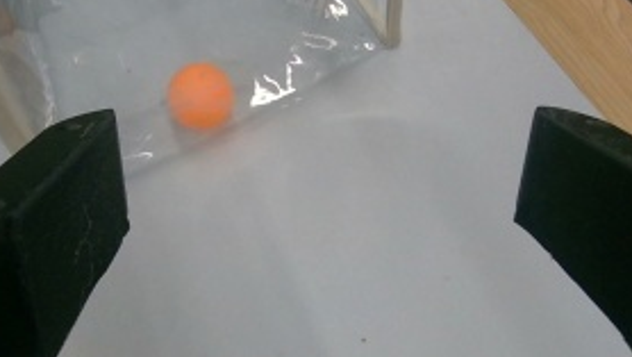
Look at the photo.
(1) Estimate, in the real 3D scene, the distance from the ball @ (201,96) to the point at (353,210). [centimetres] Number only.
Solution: 12.2
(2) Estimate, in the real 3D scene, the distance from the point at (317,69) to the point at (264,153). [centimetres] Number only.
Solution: 7.0
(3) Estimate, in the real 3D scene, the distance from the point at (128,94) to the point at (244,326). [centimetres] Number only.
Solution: 16.8
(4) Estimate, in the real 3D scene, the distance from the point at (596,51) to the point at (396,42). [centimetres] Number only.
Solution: 15.3
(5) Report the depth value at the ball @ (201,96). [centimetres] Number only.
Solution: 31.7
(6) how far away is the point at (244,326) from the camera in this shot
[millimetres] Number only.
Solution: 277
